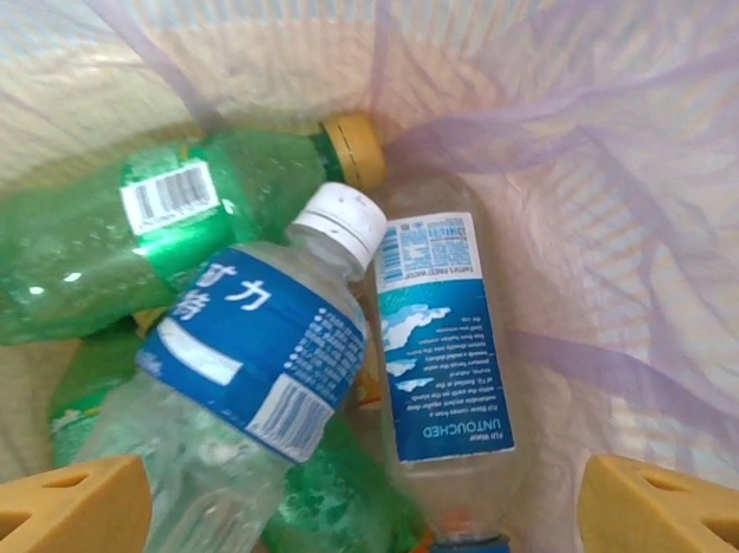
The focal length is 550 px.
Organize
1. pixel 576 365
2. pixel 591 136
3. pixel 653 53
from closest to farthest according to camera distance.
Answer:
pixel 653 53 → pixel 591 136 → pixel 576 365

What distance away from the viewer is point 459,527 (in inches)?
7.37

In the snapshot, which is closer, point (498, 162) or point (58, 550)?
point (58, 550)

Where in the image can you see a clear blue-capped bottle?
(447,372)

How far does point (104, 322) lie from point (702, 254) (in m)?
0.199

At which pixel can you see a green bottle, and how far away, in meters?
(129, 232), 0.186 meters

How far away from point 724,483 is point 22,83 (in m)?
0.214

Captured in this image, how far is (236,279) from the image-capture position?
0.157 m

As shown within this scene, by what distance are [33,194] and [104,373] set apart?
0.088 metres

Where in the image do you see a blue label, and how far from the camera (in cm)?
(240,372), 14.5 cm

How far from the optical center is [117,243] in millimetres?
187

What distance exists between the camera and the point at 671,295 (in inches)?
4.61

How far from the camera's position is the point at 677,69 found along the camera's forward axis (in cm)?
10.4

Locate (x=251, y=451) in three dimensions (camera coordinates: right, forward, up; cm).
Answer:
(-3.2, 14.7, -4.8)

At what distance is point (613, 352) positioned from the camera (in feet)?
0.454

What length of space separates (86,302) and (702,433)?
0.620 feet

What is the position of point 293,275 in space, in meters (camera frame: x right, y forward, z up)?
(-0.022, 0.158, 0.000)

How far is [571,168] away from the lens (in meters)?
0.142

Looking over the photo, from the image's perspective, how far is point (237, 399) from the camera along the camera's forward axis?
0.144 m

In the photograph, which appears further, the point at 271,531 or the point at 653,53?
the point at 271,531
